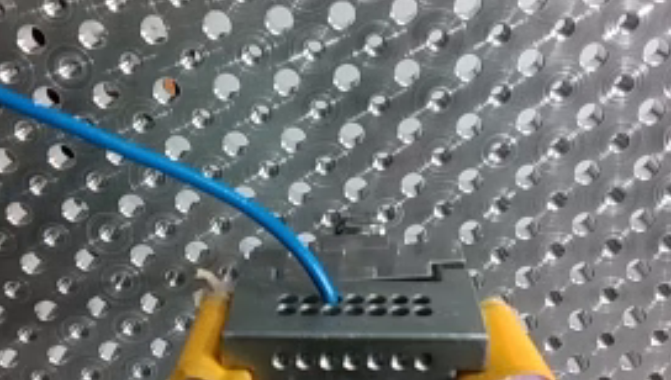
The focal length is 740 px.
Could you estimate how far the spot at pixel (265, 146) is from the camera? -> 0.255 meters
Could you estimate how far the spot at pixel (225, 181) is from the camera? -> 0.260 meters
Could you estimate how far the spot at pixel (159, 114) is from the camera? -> 0.251 meters
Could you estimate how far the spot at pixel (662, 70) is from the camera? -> 0.243 meters
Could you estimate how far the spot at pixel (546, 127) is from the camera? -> 0.251 meters
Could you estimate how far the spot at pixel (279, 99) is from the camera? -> 0.249 meters
